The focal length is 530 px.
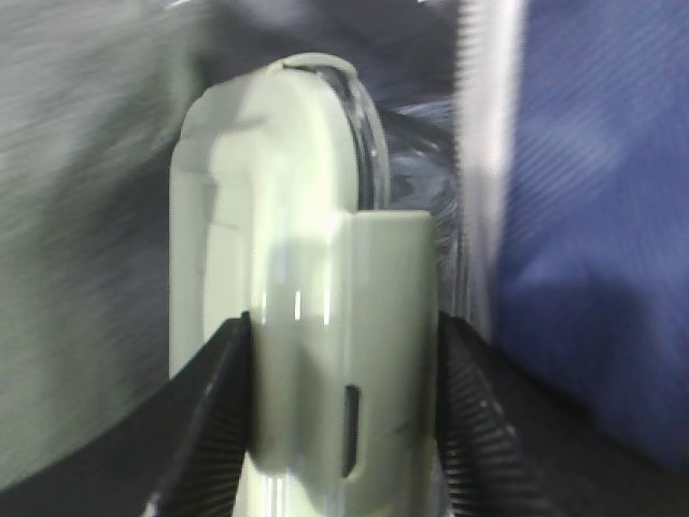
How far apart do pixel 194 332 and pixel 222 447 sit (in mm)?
68

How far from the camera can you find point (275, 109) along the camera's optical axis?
11.1 cm

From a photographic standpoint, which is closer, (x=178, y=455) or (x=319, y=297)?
(x=178, y=455)

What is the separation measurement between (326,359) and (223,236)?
5.0 cm

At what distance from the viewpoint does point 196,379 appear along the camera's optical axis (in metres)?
0.089

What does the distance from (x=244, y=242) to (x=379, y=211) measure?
0.037 meters

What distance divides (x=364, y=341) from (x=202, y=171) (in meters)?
0.073

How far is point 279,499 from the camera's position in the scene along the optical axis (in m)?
0.108

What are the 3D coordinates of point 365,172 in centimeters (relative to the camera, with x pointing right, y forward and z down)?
(0.4, 10.2, -1.3)

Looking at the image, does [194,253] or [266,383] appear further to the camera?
[194,253]

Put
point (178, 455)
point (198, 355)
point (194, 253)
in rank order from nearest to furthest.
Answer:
point (178, 455)
point (198, 355)
point (194, 253)

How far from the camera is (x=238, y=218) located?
0.407 feet

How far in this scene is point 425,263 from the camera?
0.105 m

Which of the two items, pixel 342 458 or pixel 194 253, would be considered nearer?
pixel 342 458

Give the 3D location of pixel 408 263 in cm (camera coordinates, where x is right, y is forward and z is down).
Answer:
(1.2, 10.2, 0.5)

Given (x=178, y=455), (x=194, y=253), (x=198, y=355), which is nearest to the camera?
(x=178, y=455)

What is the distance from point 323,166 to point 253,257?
2.8 cm

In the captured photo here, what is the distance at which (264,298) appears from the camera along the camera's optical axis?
108 mm

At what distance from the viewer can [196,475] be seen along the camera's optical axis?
7.5 centimetres

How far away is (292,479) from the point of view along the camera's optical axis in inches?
4.15

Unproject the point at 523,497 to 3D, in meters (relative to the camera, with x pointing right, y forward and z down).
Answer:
(0.021, 0.064, 0.031)

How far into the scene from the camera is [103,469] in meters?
0.065
